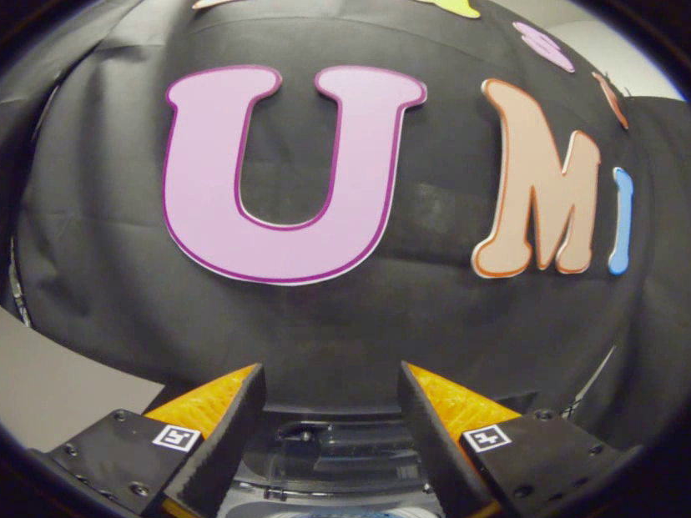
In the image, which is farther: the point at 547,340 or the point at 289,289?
the point at 547,340

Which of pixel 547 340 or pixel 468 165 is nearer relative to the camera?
pixel 468 165

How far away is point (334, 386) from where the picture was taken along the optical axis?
1.114 ft

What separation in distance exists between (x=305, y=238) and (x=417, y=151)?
0.169 metres

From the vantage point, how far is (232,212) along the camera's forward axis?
0.281 m

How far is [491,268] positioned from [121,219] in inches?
19.32

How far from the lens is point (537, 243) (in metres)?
0.319

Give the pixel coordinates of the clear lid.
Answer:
[335, 454]

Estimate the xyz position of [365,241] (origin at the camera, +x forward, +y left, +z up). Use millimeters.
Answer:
(298, -21, 22)

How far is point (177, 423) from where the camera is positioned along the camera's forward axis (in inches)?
2.70

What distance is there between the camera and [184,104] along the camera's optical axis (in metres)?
0.246

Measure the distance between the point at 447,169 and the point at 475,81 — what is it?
17.0 cm

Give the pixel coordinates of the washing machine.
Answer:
(335,516)

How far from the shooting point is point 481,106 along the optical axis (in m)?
0.270

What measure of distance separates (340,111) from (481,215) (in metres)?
0.217

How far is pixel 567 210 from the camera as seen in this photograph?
0.311 m

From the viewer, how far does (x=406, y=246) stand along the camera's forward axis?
0.303 metres

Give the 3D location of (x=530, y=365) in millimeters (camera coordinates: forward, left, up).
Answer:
(390, -349, -227)

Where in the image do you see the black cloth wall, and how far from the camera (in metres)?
[318,329], 0.318 metres
